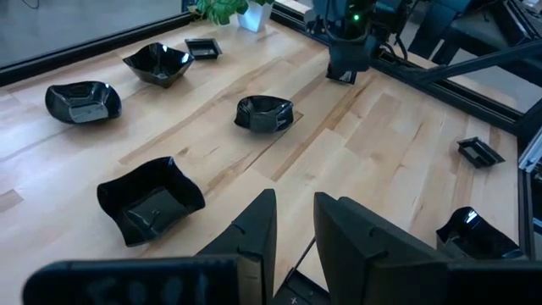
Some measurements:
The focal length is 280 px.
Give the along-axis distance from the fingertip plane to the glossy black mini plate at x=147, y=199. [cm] 18.9
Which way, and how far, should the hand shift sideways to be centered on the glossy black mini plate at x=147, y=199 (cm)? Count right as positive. -16.0
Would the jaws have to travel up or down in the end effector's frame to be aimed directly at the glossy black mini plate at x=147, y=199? down
